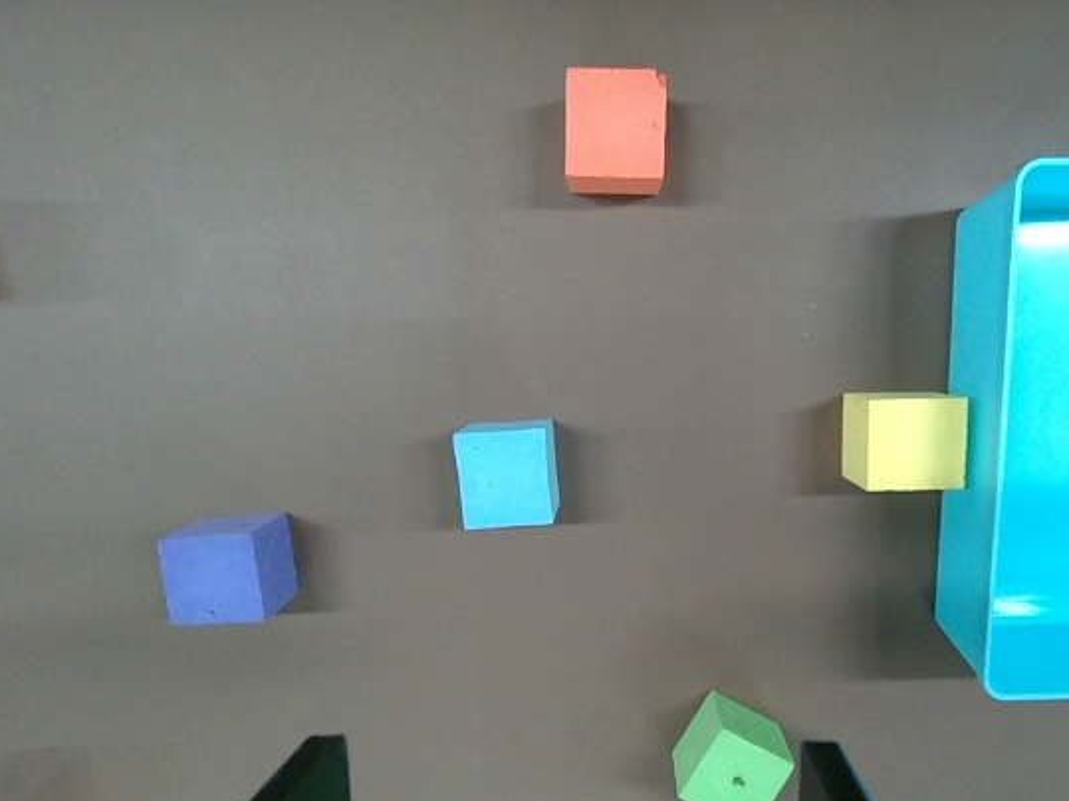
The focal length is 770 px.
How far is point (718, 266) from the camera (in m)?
0.53
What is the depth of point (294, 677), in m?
0.58
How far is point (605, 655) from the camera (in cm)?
57.7
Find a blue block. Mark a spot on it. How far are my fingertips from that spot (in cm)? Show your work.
Where the fingertips would meet: at (581, 758), depth ≈ 16.4 cm
Blue block: at (227, 570), depth ≈ 49.8 cm
Ahead = object depth − fingertip depth = 49.8 − 16.4 = 33.4 cm
Right of the fingertips ≈ -25.3 cm
Down from the fingertips ≈ 0.0 cm
Straight-line distance = √(ahead² + right² + down²) = √(33.4² + (-25.3)² + 0.0²) = 41.9 cm
